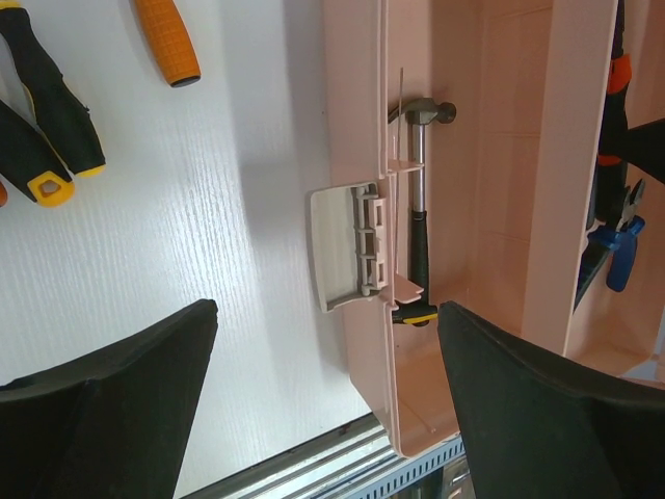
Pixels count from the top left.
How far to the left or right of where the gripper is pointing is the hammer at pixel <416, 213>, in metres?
0.088 m right

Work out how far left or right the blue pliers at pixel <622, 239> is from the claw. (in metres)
0.255 m right

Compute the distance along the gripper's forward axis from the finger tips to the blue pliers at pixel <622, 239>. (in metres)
about 0.152 m

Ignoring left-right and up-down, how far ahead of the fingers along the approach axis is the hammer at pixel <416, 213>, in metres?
about 0.220 m

